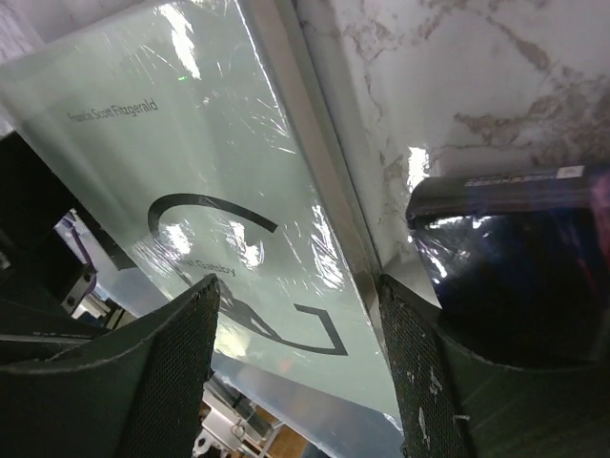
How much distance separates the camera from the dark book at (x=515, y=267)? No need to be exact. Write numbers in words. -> eight centimetres
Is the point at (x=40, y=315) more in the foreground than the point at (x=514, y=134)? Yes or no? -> no
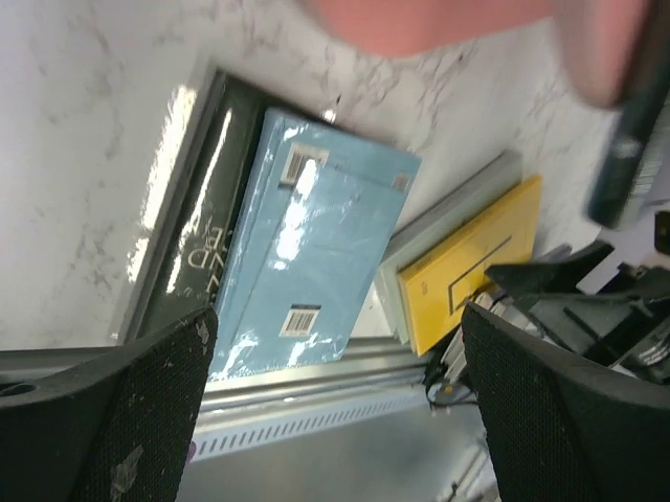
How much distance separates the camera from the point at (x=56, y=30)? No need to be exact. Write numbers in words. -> twenty centimetres
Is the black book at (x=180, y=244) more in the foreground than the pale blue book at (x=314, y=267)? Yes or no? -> yes
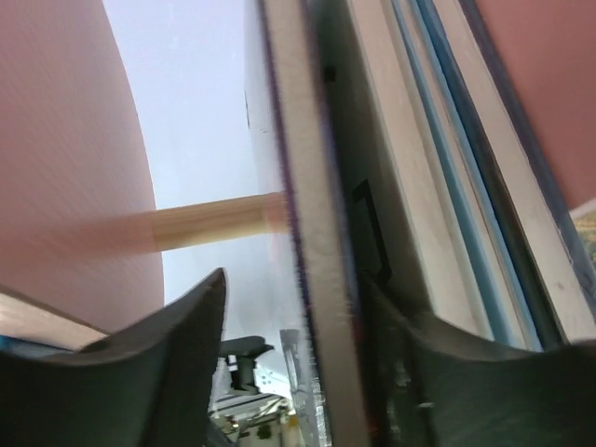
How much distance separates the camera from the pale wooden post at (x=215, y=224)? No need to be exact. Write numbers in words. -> twenty-six centimetres
